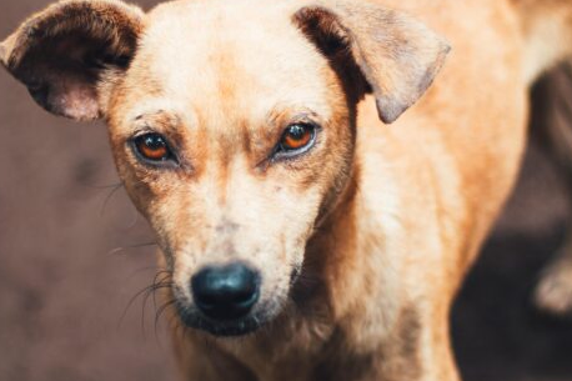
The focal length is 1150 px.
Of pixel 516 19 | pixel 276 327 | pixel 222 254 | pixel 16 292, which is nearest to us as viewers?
pixel 222 254

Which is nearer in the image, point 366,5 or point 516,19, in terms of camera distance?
point 366,5

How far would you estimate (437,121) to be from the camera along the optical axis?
4070 millimetres

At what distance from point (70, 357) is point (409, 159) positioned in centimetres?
253

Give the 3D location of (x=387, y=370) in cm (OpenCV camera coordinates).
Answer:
(32, 57, 365)

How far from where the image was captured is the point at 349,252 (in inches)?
136

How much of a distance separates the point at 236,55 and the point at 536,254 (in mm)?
3236

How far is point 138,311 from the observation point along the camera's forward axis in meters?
5.89

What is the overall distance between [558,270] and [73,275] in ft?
8.05

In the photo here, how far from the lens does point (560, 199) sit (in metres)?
6.10

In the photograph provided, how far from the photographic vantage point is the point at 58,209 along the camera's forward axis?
20.4ft

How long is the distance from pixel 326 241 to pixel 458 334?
2374mm

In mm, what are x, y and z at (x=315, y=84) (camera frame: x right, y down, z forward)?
(79, -290, 3130)

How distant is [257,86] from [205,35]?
0.23 m

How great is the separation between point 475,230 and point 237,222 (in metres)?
1.64

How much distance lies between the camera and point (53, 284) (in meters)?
5.95

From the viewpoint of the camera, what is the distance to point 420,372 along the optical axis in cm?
371

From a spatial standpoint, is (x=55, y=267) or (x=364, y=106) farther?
(x=55, y=267)

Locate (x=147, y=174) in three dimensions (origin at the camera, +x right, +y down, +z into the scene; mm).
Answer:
(-380, -45, 3136)

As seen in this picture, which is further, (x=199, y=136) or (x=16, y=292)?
(x=16, y=292)

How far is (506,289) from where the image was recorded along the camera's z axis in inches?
227

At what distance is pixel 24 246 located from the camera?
240 inches

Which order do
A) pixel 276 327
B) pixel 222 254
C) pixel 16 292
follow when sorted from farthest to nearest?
pixel 16 292 → pixel 276 327 → pixel 222 254
